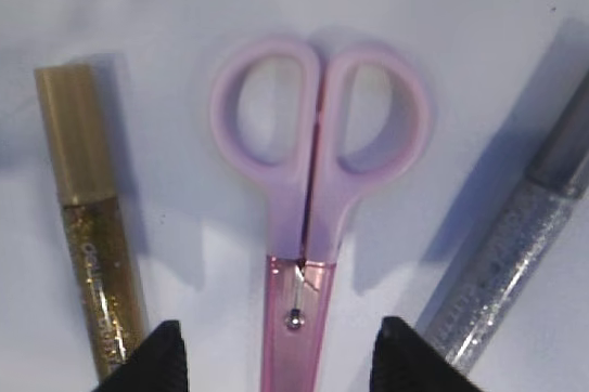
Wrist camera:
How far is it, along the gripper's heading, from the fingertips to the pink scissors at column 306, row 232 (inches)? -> 1.1
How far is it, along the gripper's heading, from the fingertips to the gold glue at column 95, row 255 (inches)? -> 0.9
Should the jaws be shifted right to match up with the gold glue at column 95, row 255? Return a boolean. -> False
